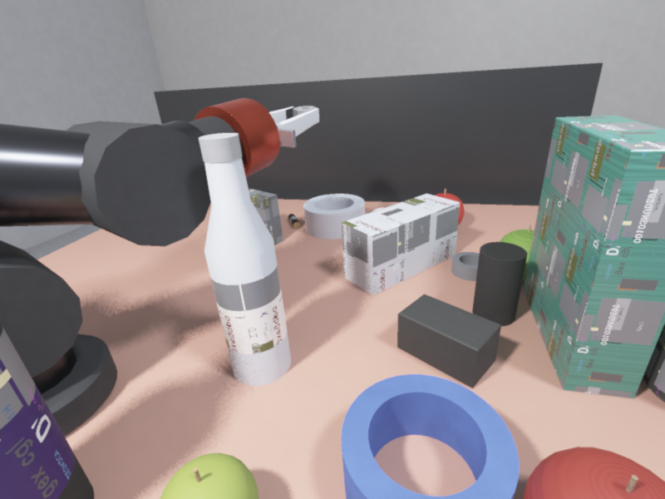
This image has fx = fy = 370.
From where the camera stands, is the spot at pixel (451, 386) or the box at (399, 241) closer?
the spot at pixel (451, 386)
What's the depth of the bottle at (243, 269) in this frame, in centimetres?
30.3 centimetres
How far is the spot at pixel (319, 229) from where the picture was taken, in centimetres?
65.7 centimetres
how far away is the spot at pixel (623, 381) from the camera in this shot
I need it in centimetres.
31.2 centimetres
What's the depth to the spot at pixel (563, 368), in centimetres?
33.1 centimetres
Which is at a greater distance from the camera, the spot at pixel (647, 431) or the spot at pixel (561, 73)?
the spot at pixel (561, 73)
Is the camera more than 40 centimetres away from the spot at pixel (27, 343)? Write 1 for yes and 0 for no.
0
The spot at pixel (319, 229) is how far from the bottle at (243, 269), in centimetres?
36.2 centimetres
